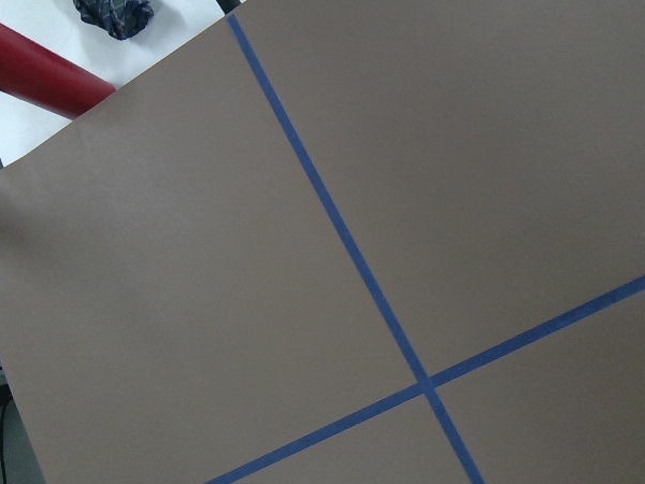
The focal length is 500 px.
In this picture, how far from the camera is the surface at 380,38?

45.3 centimetres or so.

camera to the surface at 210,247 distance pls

The surface at 210,247 sits about 48.3 centimetres away.

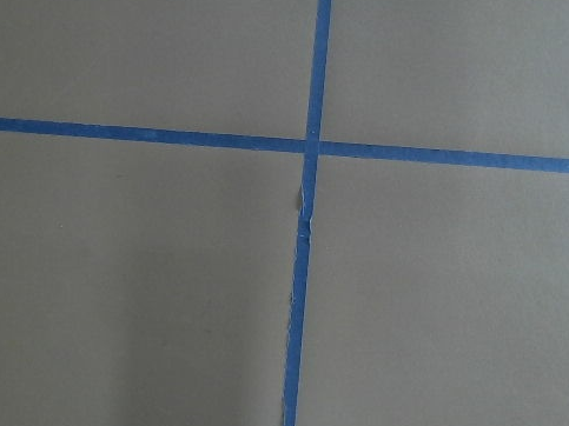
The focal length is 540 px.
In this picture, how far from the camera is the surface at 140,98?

41.0 centimetres or so.

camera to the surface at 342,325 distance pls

The surface at 342,325 sits about 38.9 centimetres away.

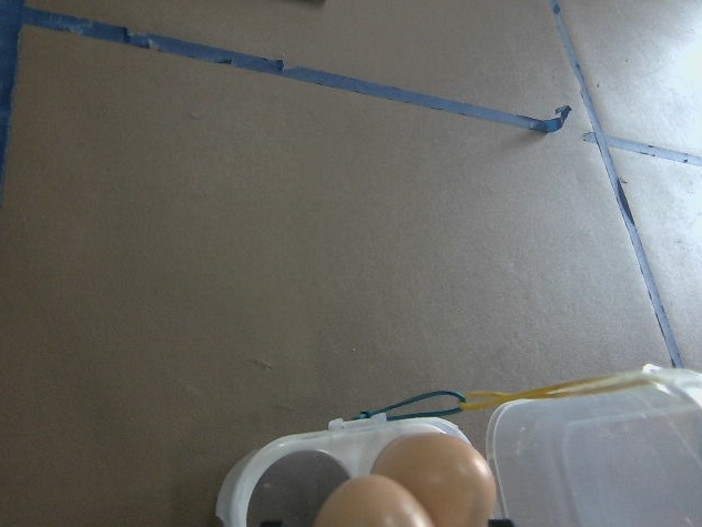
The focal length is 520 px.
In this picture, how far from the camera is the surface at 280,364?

23.0 centimetres or so.

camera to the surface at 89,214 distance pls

The surface at 89,214 sits about 21.8 centimetres away.

